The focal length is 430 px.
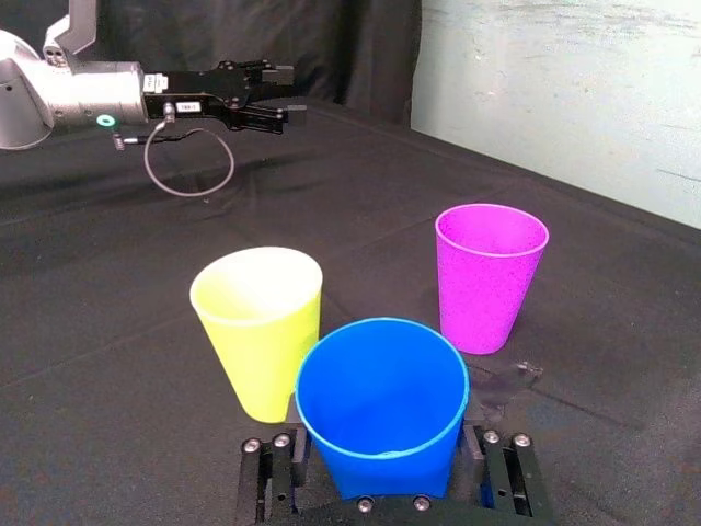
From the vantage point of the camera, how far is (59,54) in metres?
0.35

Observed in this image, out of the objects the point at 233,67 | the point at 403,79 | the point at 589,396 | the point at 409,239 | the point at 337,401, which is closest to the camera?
the point at 337,401

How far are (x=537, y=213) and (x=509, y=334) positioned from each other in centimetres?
19.6

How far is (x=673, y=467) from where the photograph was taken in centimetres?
21.2

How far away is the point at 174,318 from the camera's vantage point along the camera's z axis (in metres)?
0.32

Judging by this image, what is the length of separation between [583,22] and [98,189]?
74.8 centimetres

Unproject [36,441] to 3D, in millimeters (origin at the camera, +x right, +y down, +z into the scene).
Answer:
(-174, 94, 234)

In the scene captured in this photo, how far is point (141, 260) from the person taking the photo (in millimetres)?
387

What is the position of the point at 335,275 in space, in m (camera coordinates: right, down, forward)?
(-0.016, 0.005, 0.359)

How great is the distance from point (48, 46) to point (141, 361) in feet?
0.90

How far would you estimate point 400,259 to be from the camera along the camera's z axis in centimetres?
37.7

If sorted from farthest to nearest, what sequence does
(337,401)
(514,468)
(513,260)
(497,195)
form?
(497,195)
(513,260)
(337,401)
(514,468)

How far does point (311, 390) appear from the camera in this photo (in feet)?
0.56

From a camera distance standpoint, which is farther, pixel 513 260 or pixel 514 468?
pixel 513 260

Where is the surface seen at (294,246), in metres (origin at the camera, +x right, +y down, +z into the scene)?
(-0.056, -0.022, 0.400)

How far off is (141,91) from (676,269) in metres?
0.49

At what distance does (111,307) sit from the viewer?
33.1cm

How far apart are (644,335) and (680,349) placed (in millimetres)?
21

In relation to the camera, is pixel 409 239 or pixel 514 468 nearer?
pixel 514 468

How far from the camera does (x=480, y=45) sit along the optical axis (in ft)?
2.77

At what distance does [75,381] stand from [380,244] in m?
0.26

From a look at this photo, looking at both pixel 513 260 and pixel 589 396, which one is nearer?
pixel 513 260

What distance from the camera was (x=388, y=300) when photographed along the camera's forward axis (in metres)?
0.33
